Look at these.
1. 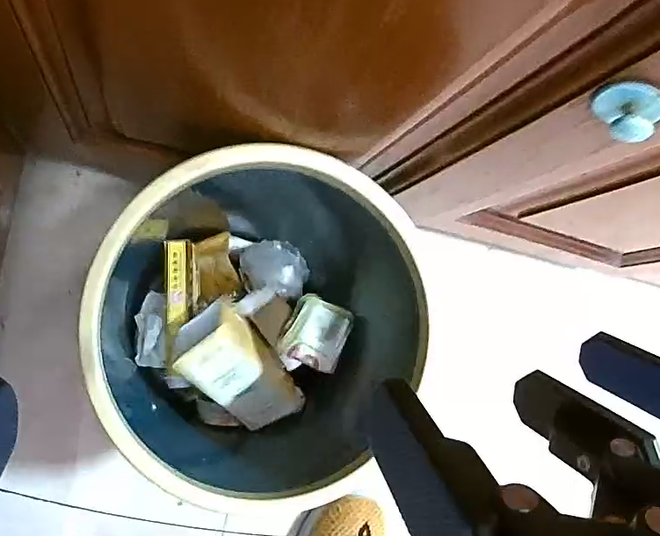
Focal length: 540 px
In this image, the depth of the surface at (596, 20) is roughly 165 mm.
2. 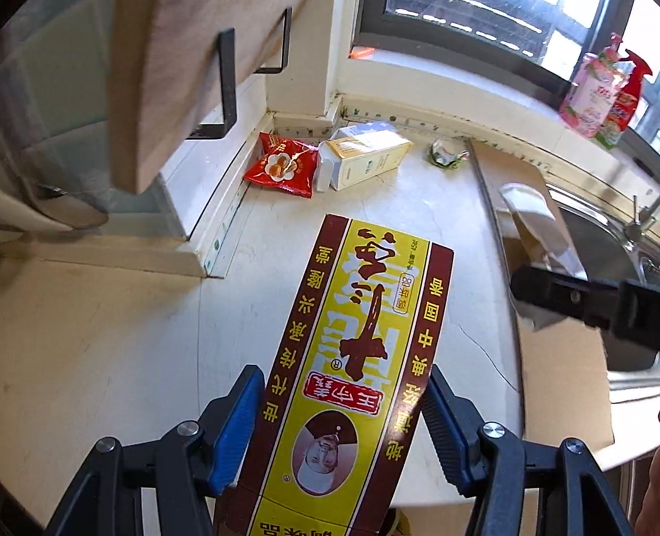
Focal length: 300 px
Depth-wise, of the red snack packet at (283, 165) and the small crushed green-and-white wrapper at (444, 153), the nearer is the red snack packet.
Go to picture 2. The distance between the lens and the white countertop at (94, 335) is 242 mm.
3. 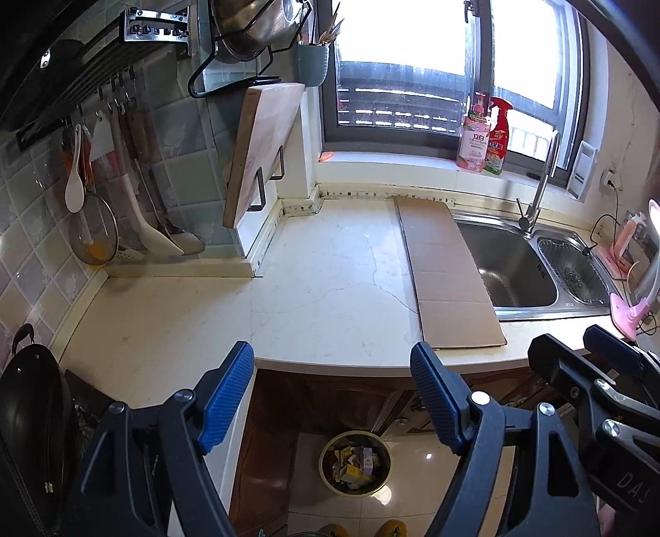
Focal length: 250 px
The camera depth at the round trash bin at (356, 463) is 728 mm.
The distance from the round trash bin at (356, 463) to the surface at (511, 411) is 899 mm.
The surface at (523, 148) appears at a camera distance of 708 mm.
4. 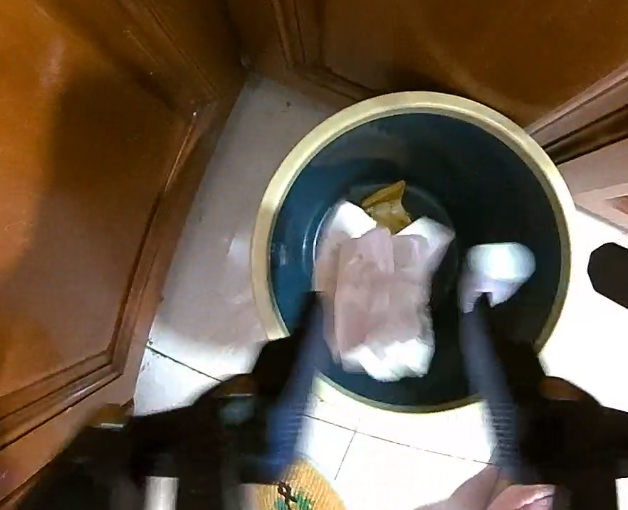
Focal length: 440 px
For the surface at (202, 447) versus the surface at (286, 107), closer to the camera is the surface at (202, 447).
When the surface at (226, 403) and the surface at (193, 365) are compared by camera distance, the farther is the surface at (193, 365).
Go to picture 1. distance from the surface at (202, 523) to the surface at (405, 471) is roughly 448 mm
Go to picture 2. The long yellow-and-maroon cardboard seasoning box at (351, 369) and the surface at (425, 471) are 171 mm apart.
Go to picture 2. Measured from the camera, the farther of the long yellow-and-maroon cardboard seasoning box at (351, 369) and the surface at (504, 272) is the surface at (504, 272).
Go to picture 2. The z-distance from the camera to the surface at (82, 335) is 241 mm.
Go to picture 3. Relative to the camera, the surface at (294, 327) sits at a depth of 437 mm.
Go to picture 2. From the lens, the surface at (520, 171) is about 444 mm away.
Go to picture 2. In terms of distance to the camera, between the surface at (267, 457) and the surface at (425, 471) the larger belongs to the surface at (425, 471).
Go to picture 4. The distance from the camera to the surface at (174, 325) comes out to 483 mm.
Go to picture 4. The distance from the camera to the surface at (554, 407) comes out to 72 mm.
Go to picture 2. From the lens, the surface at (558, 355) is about 253 mm away.
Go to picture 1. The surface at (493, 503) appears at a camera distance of 81 mm.
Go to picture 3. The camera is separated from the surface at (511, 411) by 64 mm.
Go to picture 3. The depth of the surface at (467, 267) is 514 mm.
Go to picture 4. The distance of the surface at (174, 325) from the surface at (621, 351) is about 542 mm.
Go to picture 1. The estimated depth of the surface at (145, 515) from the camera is 461 mm.
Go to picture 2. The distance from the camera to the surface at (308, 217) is 336 mm.
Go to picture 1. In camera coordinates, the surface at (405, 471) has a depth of 102 mm.
